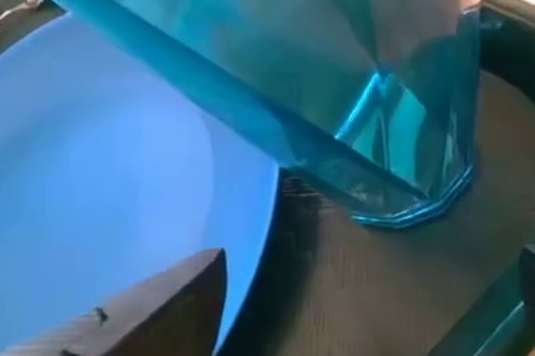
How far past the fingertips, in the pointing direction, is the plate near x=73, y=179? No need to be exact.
13 centimetres along the approach axis.
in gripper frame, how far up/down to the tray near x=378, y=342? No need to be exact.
You'd move 5 centimetres down.
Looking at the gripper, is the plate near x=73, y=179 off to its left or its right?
Left for the plate near x=73, y=179.
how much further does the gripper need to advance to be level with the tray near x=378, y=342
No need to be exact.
Still 3 centimetres.
